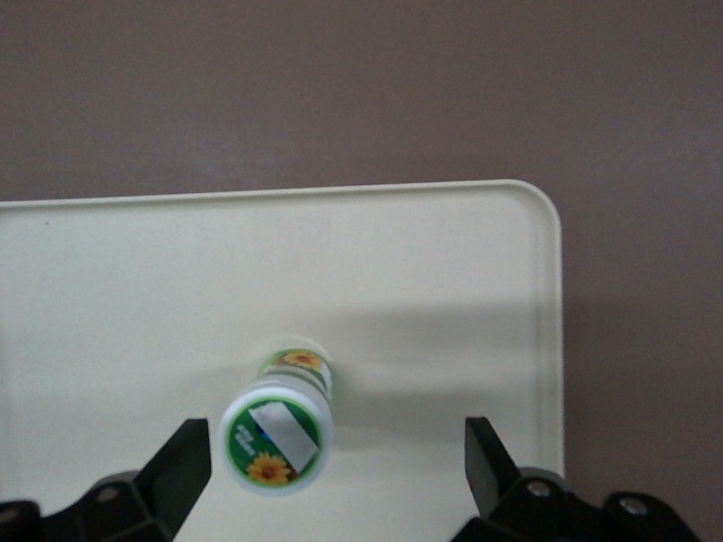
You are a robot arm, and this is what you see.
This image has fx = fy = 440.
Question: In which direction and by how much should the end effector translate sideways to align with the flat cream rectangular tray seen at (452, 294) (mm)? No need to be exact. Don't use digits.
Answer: right sixty-seven millimetres

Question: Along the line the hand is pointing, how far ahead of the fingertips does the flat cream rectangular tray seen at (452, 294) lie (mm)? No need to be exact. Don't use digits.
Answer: one hundred forty-two millimetres

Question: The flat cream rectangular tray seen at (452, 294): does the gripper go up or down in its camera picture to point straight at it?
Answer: up

